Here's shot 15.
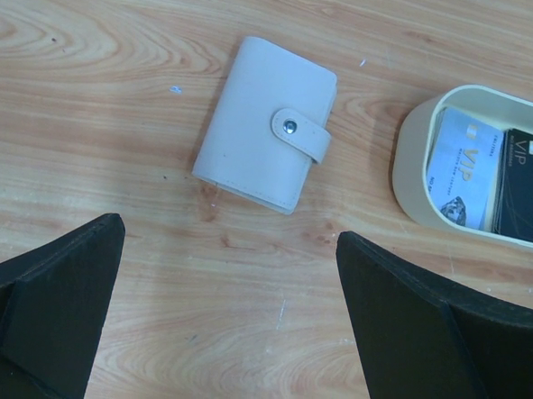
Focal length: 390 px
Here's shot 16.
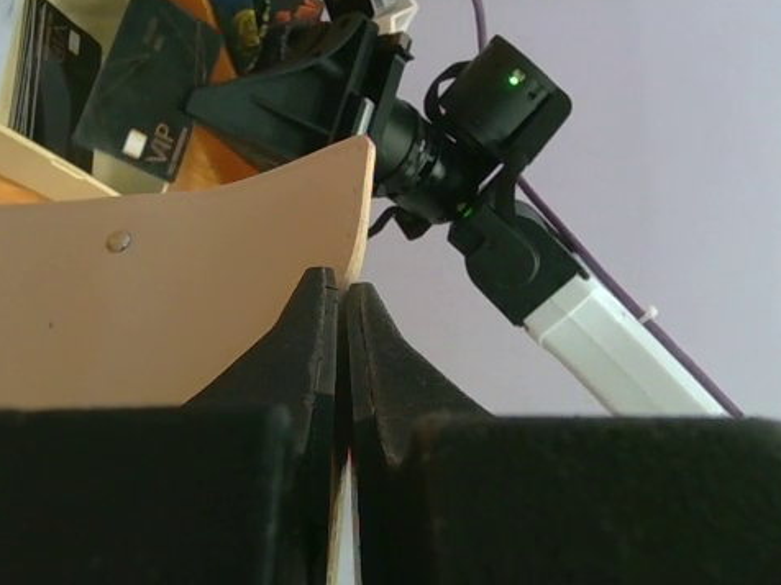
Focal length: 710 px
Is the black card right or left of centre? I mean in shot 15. right
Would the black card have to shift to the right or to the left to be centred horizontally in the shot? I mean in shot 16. right
